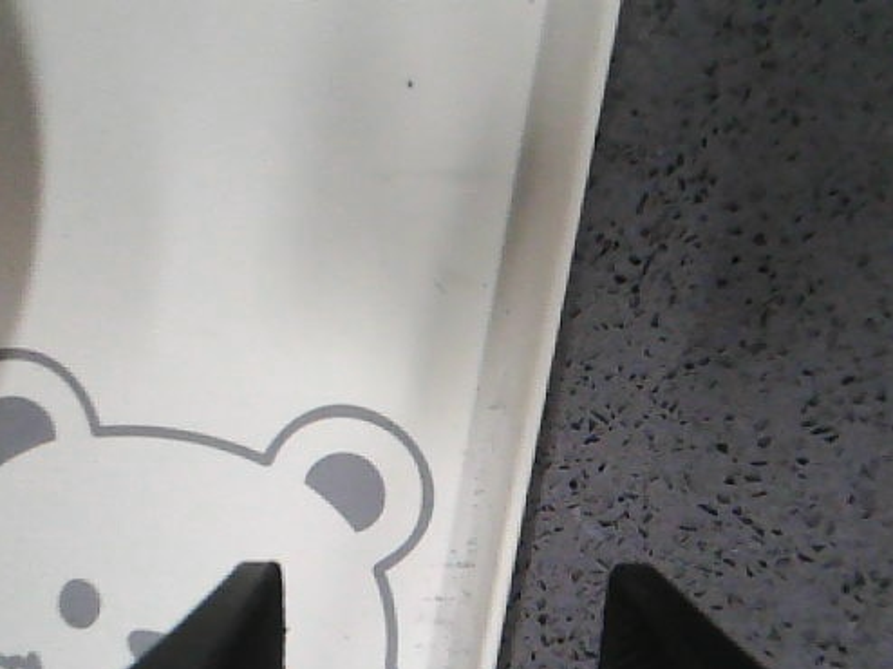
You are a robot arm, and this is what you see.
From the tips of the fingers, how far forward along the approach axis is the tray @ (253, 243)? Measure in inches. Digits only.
3.3

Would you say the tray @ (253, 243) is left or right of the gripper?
left

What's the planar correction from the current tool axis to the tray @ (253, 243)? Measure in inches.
left 1.5; up 1.4

